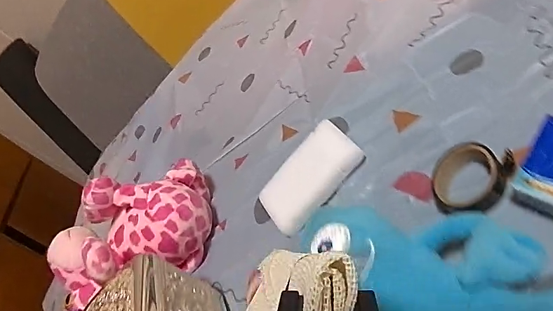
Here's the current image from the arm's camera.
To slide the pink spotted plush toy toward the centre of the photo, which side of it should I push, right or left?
left

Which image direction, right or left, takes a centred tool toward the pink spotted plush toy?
left

